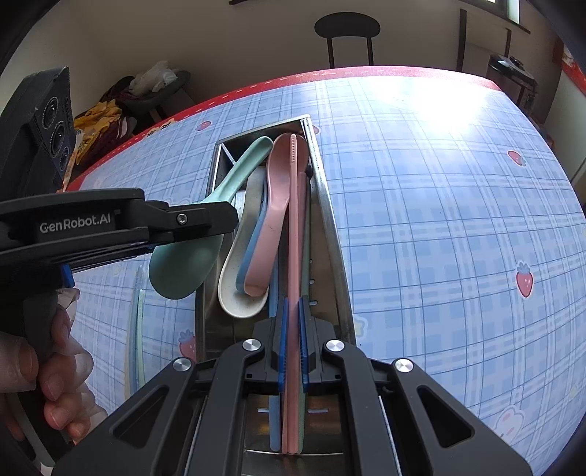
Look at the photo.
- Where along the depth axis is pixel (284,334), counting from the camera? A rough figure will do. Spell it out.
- nine centimetres
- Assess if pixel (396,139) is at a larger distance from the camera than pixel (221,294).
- yes
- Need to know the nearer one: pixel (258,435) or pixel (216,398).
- pixel (216,398)
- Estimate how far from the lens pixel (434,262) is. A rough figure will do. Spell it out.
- fifteen centimetres
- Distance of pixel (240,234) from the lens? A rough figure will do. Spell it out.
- seventeen centimetres
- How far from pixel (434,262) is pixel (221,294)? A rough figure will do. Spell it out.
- sixteen centimetres
